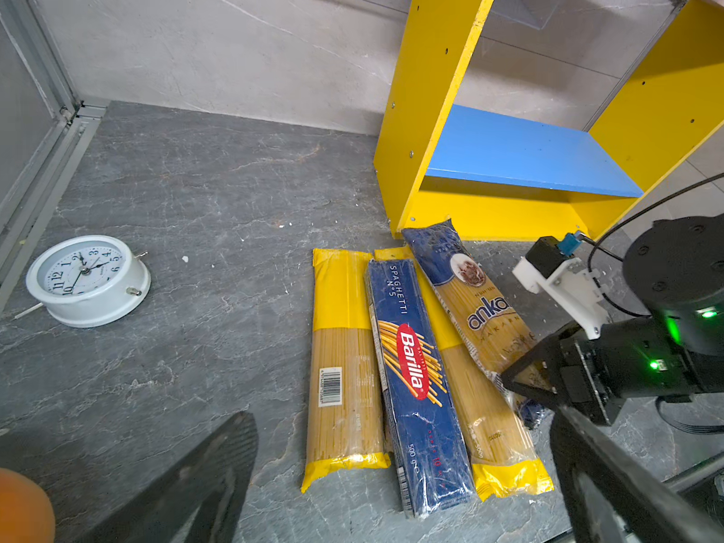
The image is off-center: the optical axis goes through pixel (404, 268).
Identify the white clock and give its position relative to the camera as x, y, z in centimetres, using the axes x right, y down, z forward.
[-33.1, 2.0, 31.5]
